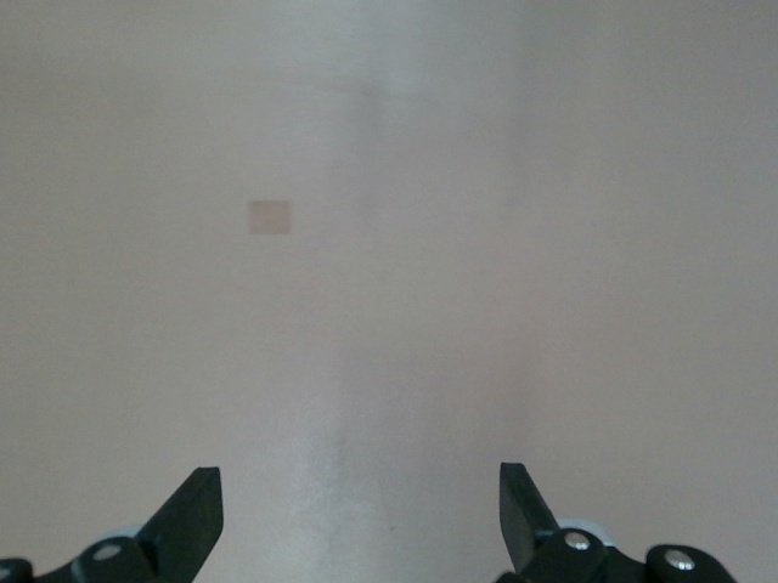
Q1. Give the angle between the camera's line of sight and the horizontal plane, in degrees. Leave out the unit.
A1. 85

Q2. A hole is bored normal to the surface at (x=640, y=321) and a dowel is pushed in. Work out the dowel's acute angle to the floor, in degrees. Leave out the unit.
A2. 90

